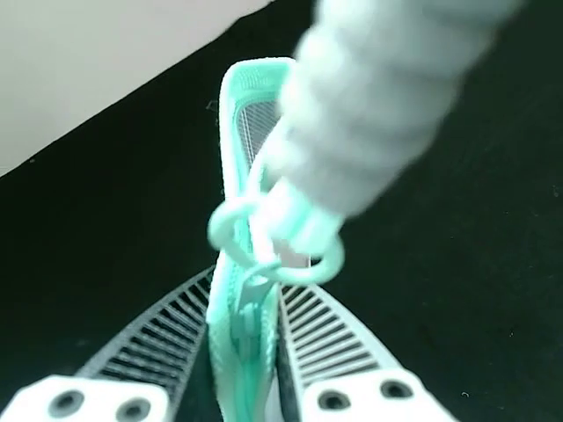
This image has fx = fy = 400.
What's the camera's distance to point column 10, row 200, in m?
0.441
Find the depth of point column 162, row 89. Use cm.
47.8
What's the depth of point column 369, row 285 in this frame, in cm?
33.7
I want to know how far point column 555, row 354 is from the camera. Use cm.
29.4
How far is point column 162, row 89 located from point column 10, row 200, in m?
0.210
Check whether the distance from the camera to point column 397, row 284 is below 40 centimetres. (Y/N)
Y
